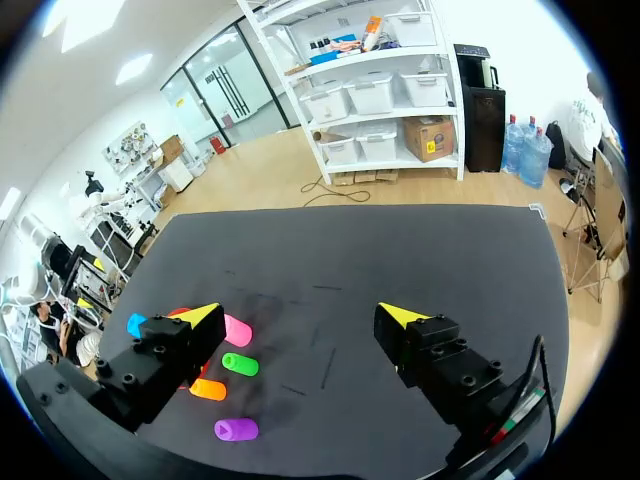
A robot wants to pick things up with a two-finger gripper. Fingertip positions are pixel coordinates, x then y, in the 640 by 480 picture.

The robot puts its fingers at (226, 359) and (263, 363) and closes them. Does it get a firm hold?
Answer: Yes

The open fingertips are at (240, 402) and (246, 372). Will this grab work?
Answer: No

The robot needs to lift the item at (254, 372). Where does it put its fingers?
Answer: [[239, 380], [246, 350]]

